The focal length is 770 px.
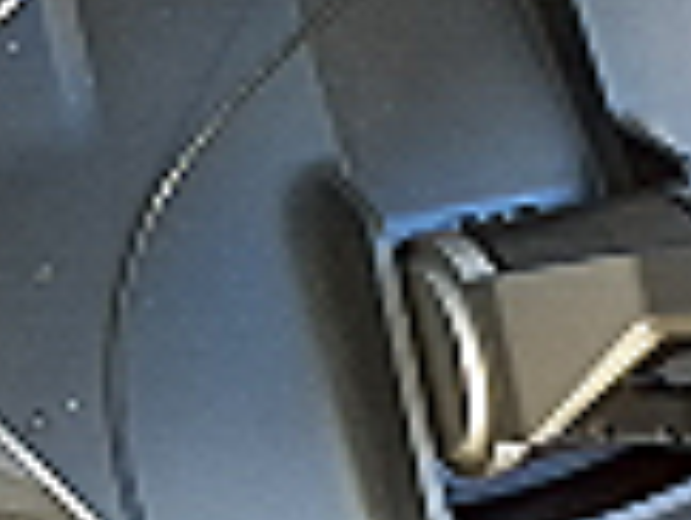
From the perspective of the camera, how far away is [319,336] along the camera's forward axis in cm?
41.5

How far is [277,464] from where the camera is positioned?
1.304ft

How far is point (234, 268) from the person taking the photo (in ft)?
1.344

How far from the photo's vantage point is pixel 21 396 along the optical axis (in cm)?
37.0

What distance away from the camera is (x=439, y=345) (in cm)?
38.4

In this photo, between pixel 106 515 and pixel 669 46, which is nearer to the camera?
pixel 106 515

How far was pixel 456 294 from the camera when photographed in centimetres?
37.8

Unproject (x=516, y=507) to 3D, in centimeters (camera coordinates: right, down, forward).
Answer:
(9.8, 14.1, 43.1)

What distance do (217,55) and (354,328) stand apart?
0.562ft

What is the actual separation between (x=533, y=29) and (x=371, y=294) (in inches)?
9.14

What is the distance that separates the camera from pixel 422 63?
0.493 metres

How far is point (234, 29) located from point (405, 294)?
18.2 cm

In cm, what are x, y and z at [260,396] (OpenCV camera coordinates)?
(-4.5, 7.2, 40.2)

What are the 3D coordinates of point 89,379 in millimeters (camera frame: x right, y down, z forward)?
(-126, 59, 381)

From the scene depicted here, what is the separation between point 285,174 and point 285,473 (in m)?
0.161

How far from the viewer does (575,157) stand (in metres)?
0.504

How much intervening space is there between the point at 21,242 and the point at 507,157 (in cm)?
29.3

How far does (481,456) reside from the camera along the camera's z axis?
377mm

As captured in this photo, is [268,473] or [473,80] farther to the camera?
[473,80]

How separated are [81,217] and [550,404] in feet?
0.819

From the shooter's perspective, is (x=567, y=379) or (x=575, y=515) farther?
(x=575, y=515)
